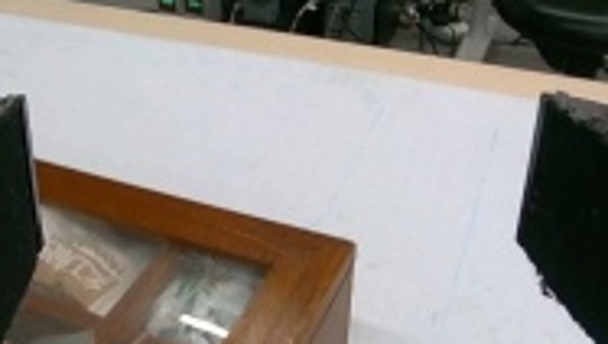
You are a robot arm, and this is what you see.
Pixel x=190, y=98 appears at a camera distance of 0.476 m.
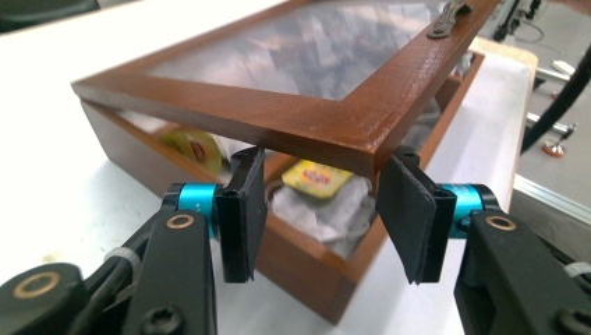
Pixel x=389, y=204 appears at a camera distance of 0.099 m.
